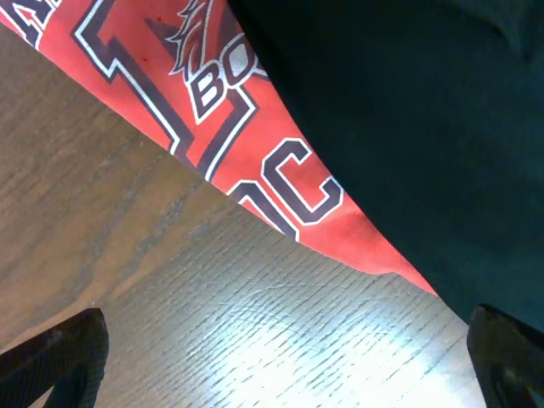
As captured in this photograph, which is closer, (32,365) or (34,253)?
(32,365)

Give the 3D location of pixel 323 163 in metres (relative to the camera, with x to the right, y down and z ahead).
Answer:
(0.029, -0.022, 0.204)

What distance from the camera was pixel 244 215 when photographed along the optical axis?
0.709ft

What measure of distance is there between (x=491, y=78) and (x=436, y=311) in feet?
0.455

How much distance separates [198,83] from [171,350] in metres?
0.160

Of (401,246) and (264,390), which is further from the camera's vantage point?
(264,390)

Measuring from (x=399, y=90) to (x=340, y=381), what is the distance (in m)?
0.179

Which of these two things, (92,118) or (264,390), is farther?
(264,390)

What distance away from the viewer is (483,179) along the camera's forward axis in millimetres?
201

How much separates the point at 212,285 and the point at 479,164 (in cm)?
16.8

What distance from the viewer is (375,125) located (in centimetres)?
19.8

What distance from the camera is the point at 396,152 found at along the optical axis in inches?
7.86

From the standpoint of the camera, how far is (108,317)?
0.738 feet

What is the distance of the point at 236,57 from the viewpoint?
199 millimetres

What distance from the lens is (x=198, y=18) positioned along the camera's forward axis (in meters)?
0.196

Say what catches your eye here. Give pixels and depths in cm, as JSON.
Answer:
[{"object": "red T-shirt", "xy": [152, 90], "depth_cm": 20.0}]

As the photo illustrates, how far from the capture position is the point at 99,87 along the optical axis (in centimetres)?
20.0

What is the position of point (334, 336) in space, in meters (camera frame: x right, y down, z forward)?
(0.039, 0.082, 0.226)
